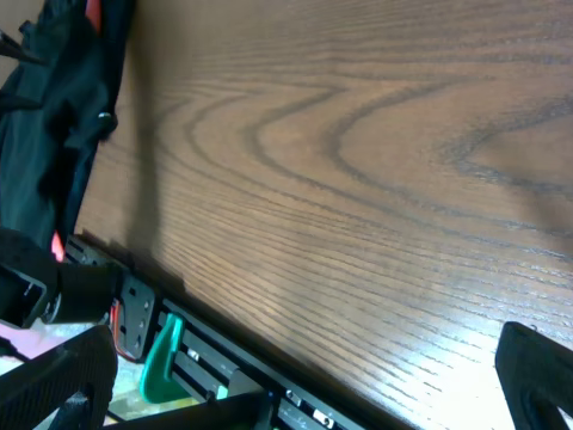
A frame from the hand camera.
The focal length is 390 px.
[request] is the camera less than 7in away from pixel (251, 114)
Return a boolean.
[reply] false
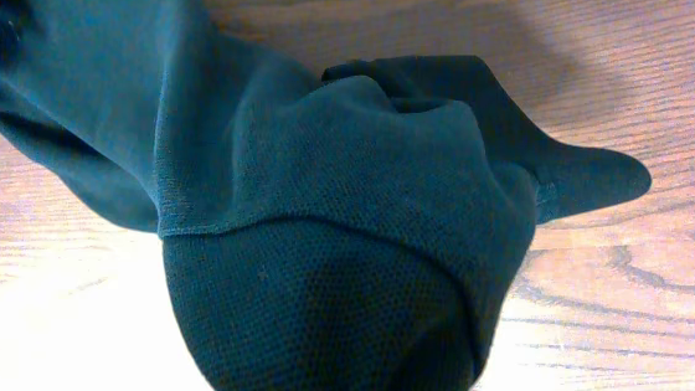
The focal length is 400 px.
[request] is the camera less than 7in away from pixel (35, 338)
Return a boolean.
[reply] false
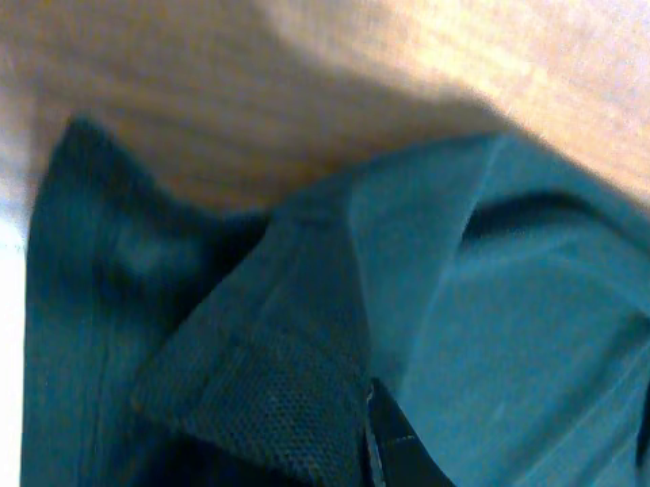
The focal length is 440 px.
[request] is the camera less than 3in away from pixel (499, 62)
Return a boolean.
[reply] false
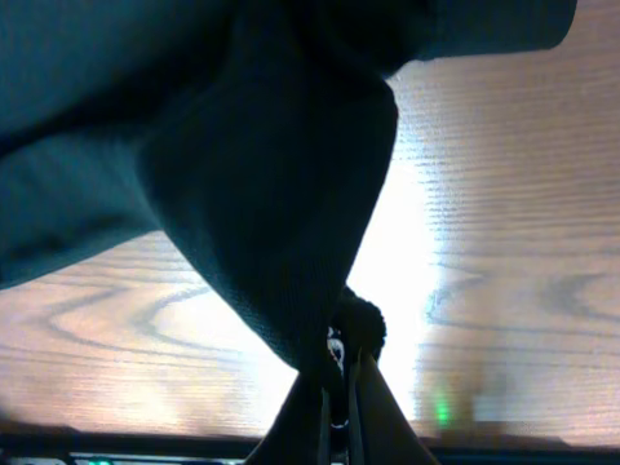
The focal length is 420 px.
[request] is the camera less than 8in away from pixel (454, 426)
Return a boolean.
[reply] false
